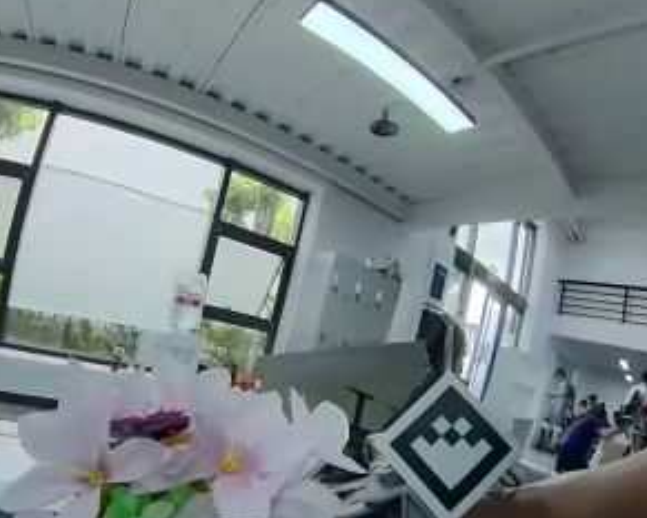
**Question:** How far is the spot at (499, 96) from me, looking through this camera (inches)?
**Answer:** 90 inches.

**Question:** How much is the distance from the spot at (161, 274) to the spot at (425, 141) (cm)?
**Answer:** 262 centimetres.

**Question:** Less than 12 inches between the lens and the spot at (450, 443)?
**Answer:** Yes.

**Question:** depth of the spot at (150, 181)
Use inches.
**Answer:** 114 inches.

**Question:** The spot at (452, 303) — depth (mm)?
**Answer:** 5125 millimetres.

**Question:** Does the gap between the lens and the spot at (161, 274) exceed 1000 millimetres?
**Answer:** Yes.

